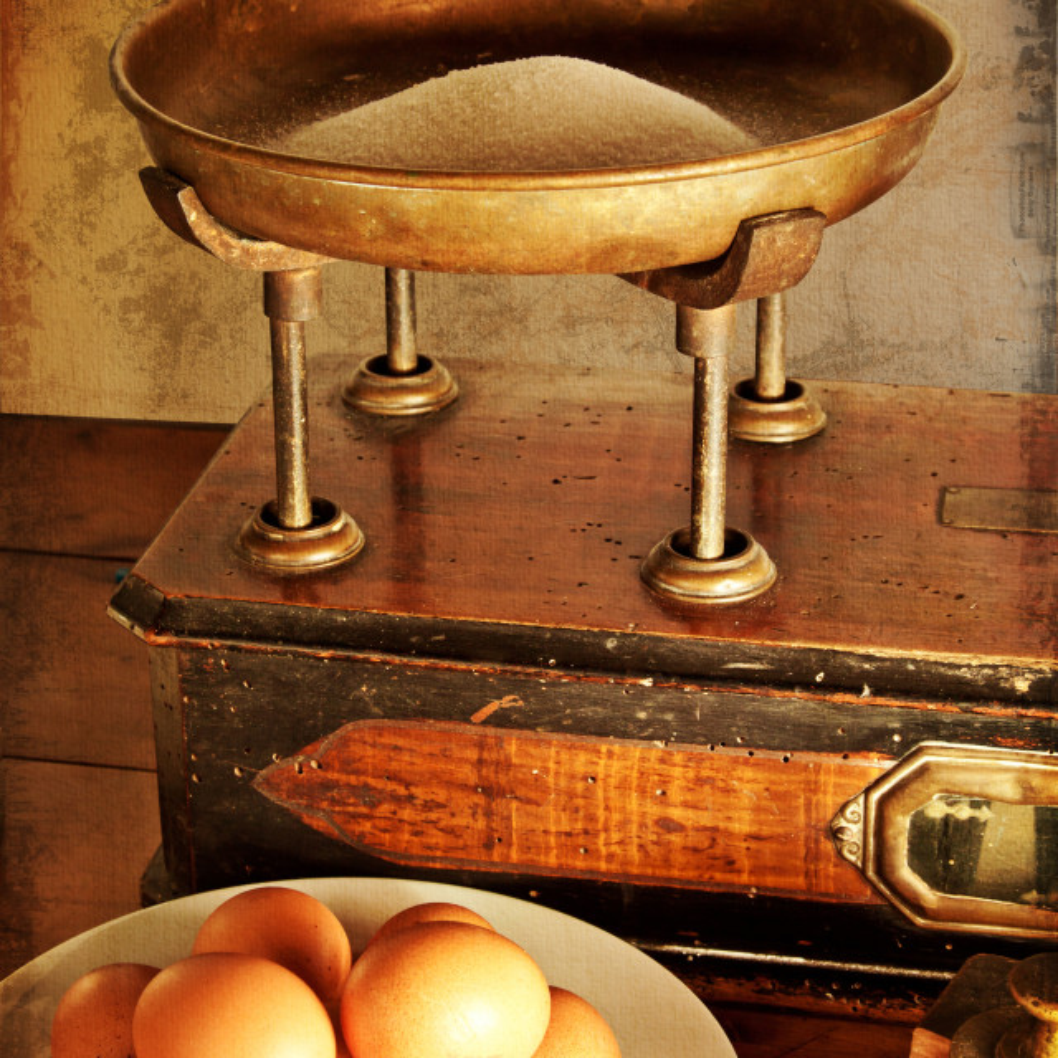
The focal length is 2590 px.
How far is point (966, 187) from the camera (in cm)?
100.6
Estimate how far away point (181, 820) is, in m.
0.851
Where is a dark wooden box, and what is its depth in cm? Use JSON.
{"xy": [595, 670], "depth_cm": 79.6}
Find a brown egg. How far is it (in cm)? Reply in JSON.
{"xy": [281, 934], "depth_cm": 74.4}
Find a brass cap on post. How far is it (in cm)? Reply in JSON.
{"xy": [710, 574], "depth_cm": 80.9}
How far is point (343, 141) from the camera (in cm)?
80.0
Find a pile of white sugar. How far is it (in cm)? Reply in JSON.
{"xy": [524, 123], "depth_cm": 78.9}
